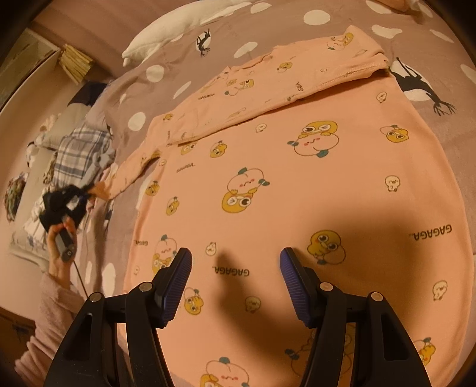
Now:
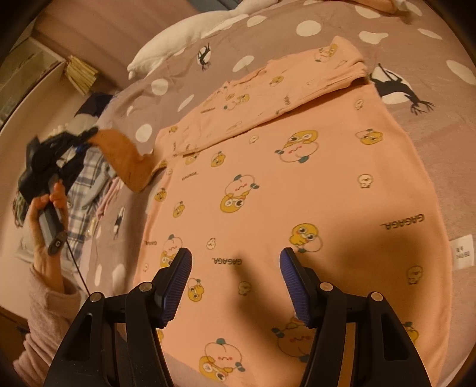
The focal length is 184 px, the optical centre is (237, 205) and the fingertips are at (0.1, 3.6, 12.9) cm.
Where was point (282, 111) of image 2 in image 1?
[295, 97]
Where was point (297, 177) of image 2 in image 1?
[314, 173]
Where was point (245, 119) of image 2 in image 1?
[249, 106]
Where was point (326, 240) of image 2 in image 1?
[348, 250]
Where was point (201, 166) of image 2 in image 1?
[198, 157]
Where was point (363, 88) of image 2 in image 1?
[384, 81]
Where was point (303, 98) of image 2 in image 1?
[320, 85]
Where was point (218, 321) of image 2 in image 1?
[221, 338]
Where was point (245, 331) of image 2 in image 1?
[253, 351]
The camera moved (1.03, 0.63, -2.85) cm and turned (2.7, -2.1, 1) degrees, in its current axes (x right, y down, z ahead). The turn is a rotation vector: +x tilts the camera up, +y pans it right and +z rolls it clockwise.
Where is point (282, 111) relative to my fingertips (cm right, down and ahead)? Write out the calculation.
Same point in image 1: (295, 97)
Lens distortion: too large to triangulate
Depth ≈ 19.1 cm
Right of the camera ≈ 5.3 cm
Down from the camera ≈ -11.0 cm
Offset = (right, down, depth) − fingertips = (5.3, -11.0, 19.1) − (0.1, 3.6, 12.9) = (5.2, -14.6, 6.2) cm
If I closed now, would that point be between the fingertips? no
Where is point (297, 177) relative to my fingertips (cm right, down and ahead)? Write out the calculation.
Same point in image 1: (314, 173)
Lens distortion: too large to triangulate
Depth ≈ 15.6 cm
Right of the camera ≈ 5.3 cm
Down from the camera ≈ -2.4 cm
Offset = (right, down, depth) − fingertips = (5.3, -2.4, 15.6) − (0.1, 3.6, 12.9) = (5.2, -6.0, 2.7) cm
If I closed now, would that point be between the fingertips? no
